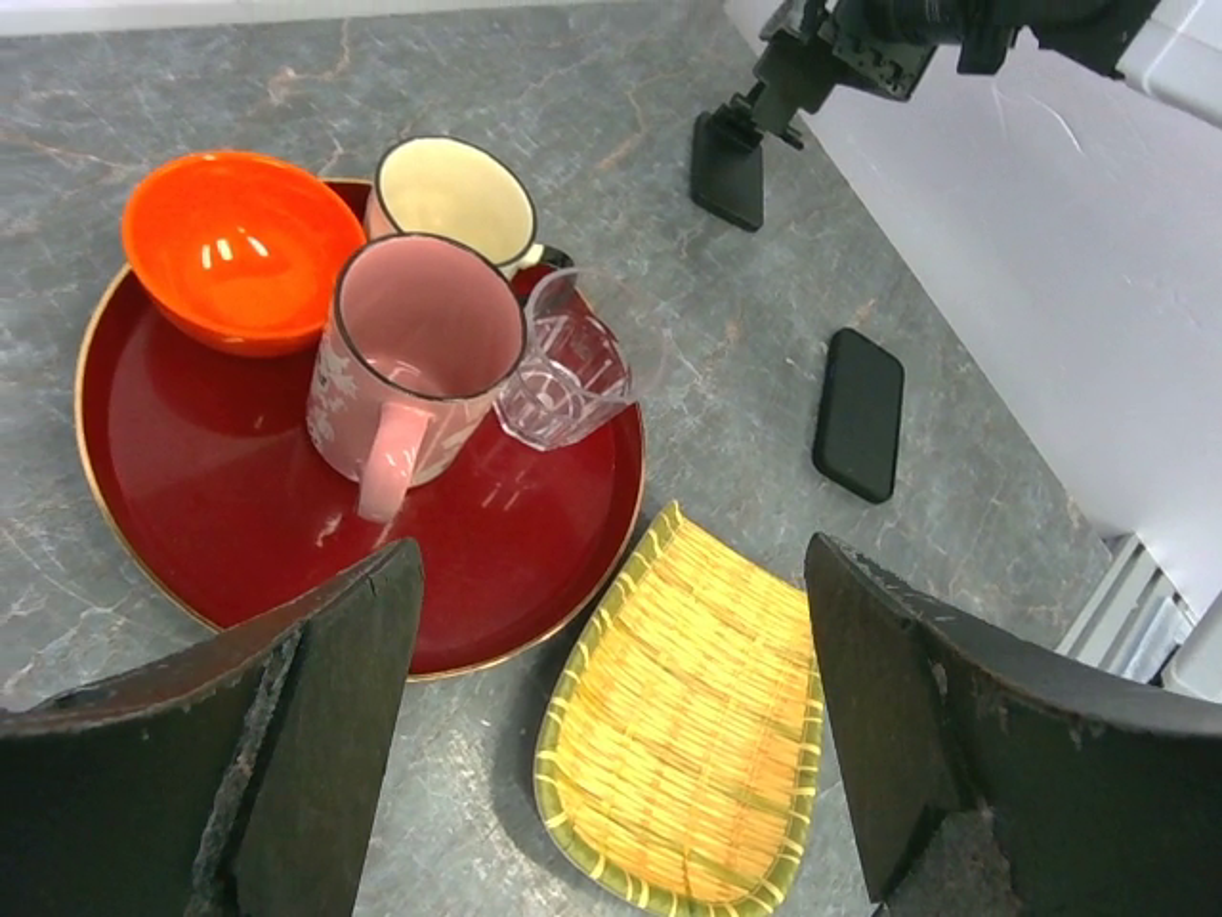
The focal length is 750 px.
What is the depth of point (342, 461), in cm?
38.6
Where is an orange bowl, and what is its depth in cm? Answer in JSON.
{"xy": [239, 239], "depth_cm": 39.4}
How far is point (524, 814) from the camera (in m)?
0.386
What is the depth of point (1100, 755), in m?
0.058
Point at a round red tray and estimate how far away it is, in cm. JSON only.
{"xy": [205, 472], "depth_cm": 37.3}
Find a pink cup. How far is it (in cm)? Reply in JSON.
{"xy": [422, 344], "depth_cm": 40.3}
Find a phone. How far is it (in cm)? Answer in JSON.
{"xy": [863, 381], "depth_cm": 63.0}
